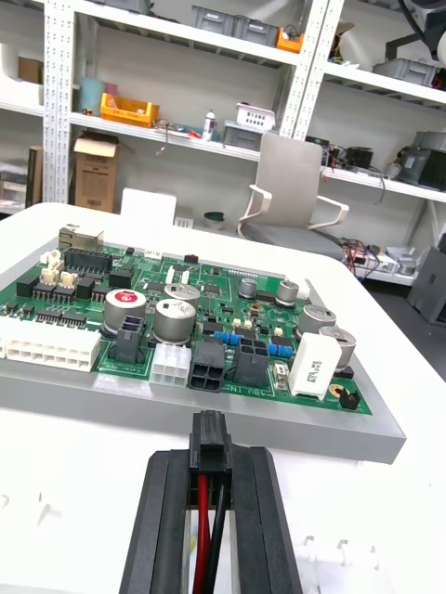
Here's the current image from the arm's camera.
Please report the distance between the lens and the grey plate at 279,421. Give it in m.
Around 0.140m
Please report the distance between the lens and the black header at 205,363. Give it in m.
Around 0.142m
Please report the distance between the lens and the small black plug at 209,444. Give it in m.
Around 0.104m
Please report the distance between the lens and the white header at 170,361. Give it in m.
Around 0.143m
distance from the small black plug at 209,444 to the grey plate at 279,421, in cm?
Around 4.5cm
